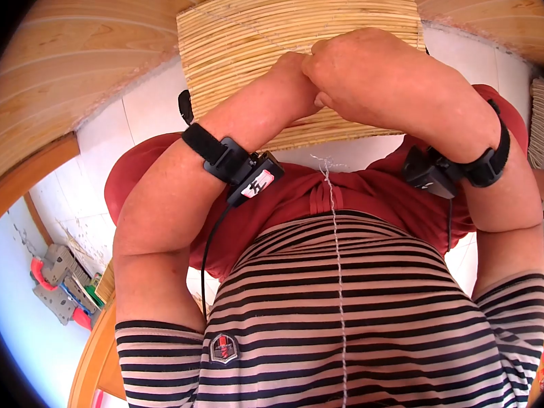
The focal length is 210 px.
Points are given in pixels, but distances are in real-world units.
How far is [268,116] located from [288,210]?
180mm

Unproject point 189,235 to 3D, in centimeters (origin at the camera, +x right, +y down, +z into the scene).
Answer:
(-9.2, 3.6, 22.0)

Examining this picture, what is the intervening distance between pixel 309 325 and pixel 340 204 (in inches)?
7.18

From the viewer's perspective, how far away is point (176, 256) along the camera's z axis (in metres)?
0.223

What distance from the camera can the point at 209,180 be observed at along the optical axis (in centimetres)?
18.6

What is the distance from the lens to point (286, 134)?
0.348 metres

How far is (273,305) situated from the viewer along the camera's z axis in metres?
0.174

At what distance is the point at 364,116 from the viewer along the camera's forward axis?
0.128 meters

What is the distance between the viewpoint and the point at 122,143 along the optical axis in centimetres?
68.1

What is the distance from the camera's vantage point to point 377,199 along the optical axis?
1.021ft

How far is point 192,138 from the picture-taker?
7.05 inches

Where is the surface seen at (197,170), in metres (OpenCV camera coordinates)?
(-0.067, -0.029, 0.178)

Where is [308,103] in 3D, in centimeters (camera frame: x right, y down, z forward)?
(3.6, -10.2, 19.3)

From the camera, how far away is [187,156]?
0.564 ft
